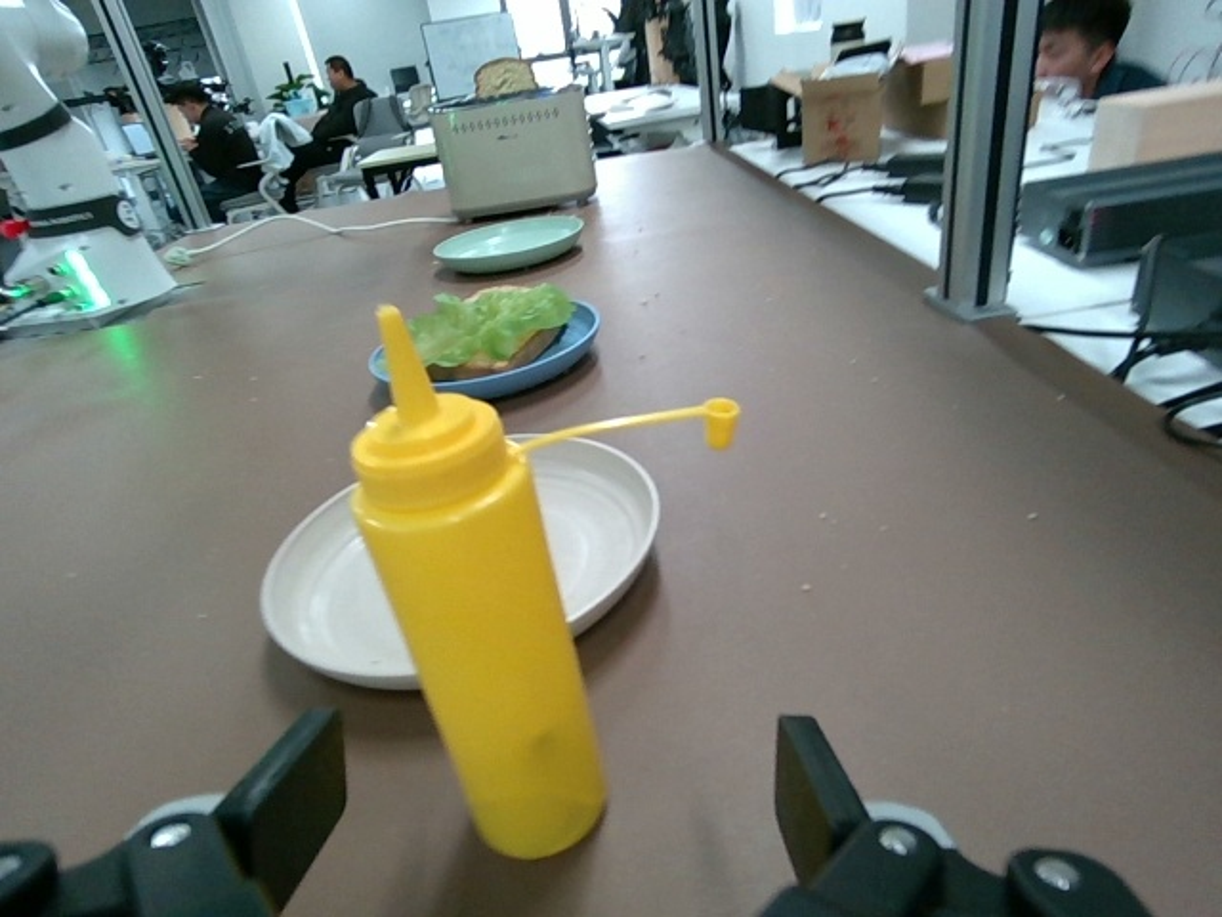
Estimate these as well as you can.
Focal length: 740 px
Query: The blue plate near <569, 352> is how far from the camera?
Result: roughly 57.4 centimeters
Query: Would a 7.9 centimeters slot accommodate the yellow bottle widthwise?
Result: yes
